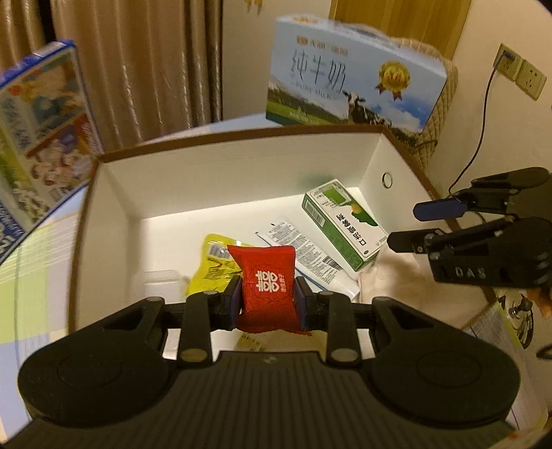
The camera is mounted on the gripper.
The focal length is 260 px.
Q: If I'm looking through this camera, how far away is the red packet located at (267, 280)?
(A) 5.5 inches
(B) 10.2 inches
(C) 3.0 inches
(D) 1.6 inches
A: A
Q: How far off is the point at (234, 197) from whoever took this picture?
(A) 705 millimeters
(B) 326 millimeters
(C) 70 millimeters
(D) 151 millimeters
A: B
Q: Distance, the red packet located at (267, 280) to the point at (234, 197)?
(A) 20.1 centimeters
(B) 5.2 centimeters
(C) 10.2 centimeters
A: A
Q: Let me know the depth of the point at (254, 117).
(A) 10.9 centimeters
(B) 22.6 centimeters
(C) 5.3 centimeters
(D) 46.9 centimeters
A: D
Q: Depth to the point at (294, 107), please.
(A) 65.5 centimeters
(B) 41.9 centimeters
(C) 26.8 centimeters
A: B
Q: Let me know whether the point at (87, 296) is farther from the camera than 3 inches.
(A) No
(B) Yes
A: B
